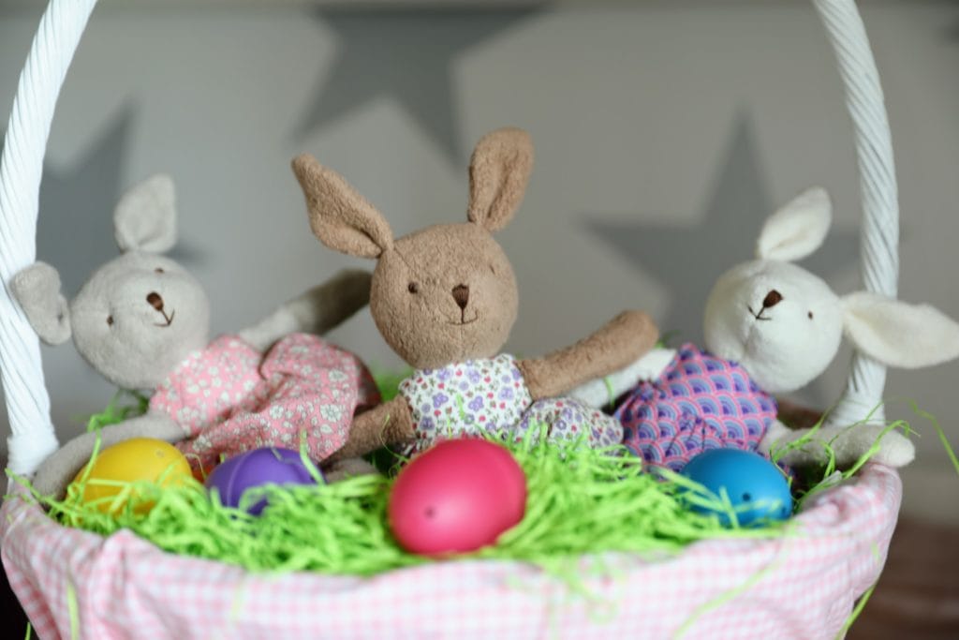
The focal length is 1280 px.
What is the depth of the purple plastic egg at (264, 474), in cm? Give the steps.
Edges: (208, 487), (302, 458)
Actual size: about 3.5 cm
Apparent size = sqrt((302 - 208)^2 + (487 - 458)^2) = 98 px
Depth = focal length * actual size / apparent size = 1280 * 3.5 / 98 = 45.7 cm
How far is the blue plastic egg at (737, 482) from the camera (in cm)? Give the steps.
Edges: (708, 450), (786, 519)
Actual size: about 3.7 cm
Apparent size = sqrt((786 - 708)^2 + (519 - 450)^2) = 104 px
Depth = focal length * actual size / apparent size = 1280 * 3.7 / 104 = 45.5 cm
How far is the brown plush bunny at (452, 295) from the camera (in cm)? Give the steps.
Edges: (295, 161), (621, 439)
Actual size: about 17.5 cm
Apparent size = sqrt((621 - 295)^2 + (439 - 161)^2) = 428 px
Depth = focal length * actual size / apparent size = 1280 * 17.5 / 428 = 52.3 cm
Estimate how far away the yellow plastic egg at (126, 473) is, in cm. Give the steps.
Edges: (80, 495), (185, 456)
Actual size: about 4.1 cm
Apparent size = sqrt((185 - 80)^2 + (495 - 456)^2) = 112 px
Depth = focal length * actual size / apparent size = 1280 * 4.1 / 112 = 46.9 cm
